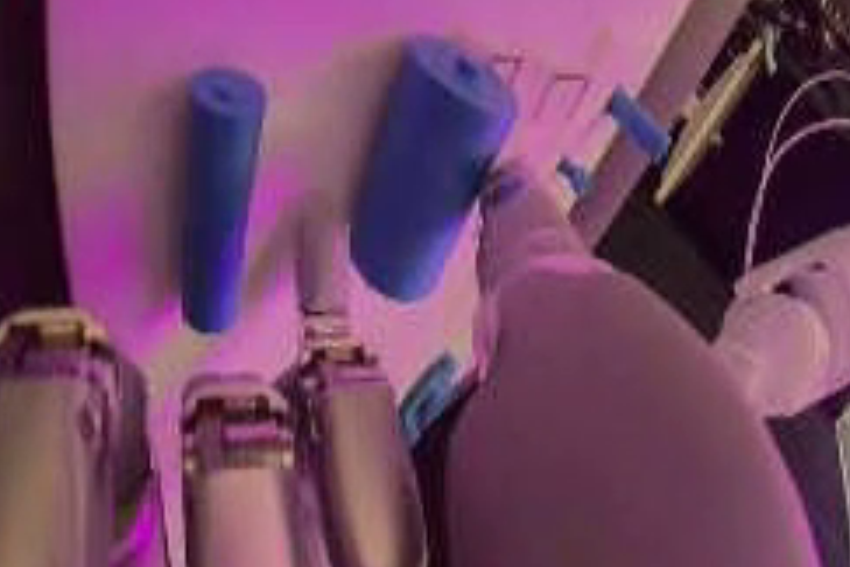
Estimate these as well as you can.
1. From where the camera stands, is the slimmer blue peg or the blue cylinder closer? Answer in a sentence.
Between the slimmer blue peg and the blue cylinder, the one that comes first in depth is the slimmer blue peg.
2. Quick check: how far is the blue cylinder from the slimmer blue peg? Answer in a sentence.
Measured point to point, the blue cylinder and the slimmer blue peg are 0.06 metres apart.
